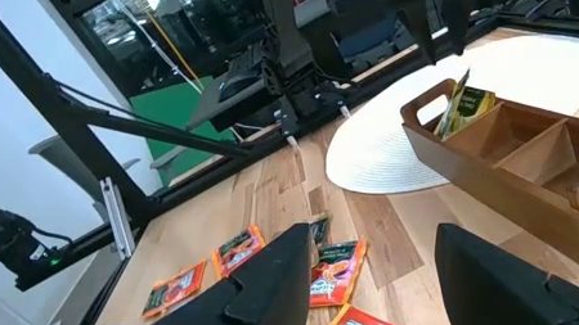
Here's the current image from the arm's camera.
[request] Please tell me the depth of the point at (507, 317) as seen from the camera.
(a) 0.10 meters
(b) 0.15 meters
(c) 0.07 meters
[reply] (c) 0.07 meters
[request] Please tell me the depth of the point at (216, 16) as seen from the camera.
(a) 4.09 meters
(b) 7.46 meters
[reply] (a) 4.09 meters
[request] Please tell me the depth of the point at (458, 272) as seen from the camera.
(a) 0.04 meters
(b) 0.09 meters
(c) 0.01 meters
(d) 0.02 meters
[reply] (b) 0.09 meters
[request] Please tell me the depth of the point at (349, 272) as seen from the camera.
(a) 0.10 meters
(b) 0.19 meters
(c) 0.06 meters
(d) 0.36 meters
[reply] (d) 0.36 meters
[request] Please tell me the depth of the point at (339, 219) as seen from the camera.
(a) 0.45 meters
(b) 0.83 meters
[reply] (a) 0.45 meters
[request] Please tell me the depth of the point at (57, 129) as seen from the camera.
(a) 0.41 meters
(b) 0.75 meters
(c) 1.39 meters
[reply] (b) 0.75 meters
